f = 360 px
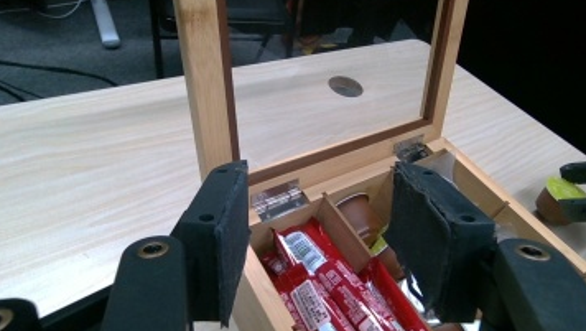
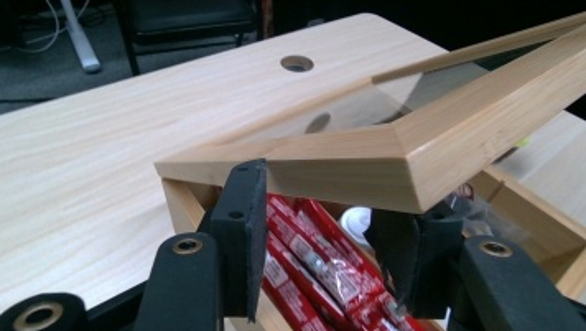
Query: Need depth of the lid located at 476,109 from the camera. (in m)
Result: 0.091
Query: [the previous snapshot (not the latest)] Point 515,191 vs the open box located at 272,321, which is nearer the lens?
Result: open box located at 272,321
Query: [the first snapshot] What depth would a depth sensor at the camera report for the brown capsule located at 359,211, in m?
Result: 0.278
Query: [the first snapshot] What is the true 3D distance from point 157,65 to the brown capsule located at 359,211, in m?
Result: 1.016
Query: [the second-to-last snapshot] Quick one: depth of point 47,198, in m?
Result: 0.294
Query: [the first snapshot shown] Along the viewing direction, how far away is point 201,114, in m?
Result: 0.193
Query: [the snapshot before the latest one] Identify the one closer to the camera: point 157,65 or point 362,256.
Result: point 362,256
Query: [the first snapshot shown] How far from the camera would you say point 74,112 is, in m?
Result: 0.368
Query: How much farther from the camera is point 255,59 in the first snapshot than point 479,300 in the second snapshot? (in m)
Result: 0.142
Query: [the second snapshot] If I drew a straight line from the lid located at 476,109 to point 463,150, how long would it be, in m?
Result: 0.014
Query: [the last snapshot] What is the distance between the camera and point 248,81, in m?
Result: 0.492
